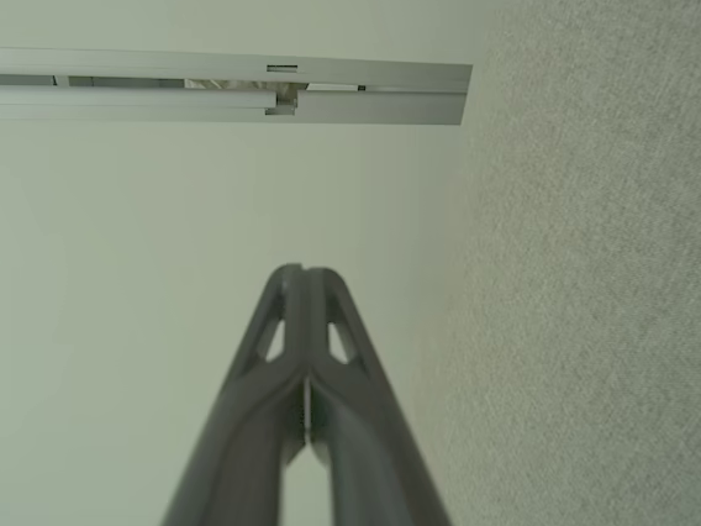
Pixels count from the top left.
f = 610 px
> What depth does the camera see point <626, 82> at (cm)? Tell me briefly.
From where the picture was taken, point <626, 82> is about 23.0 cm away.
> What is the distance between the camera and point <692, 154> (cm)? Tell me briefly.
Looking through the camera, point <692, 154> is about 20.0 cm away.
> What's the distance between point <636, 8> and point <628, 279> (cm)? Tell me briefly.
Measured in 3D, the distance from point <636, 8> to point <628, 279> is 9.7 cm.
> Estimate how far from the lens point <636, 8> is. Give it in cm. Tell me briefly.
Point <636, 8> lies at roughly 22.1 cm from the camera.
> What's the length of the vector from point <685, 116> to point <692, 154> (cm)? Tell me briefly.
The distance of point <685, 116> from point <692, 154> is about 1.3 cm.
